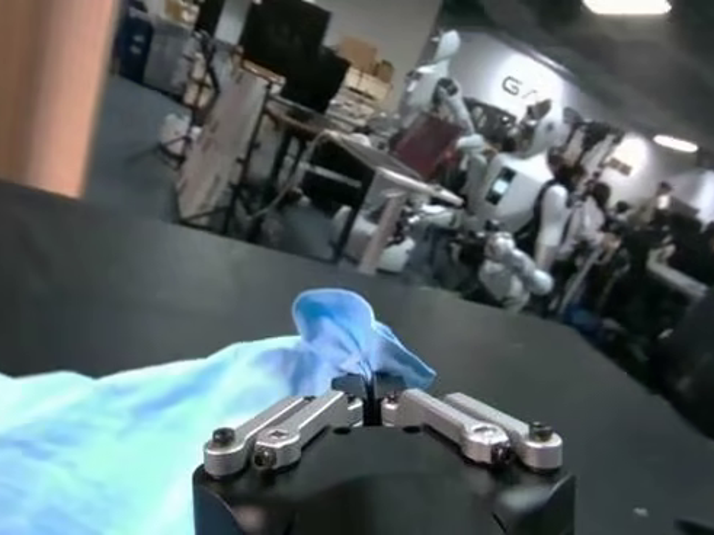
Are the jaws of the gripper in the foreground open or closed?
Closed on the fabric

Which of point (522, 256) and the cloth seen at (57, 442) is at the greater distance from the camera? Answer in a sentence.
I'd go with point (522, 256).

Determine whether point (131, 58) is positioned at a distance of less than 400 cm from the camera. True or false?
false

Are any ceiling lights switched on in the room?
Yes, they are lit.

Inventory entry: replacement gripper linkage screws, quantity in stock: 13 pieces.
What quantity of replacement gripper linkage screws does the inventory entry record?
13 pieces

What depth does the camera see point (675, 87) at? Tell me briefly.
562.7 cm, roughly.

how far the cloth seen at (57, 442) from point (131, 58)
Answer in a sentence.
They're about 622.3 cm apart.

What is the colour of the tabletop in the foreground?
The tabletop is a dark grey, nearly black colour.

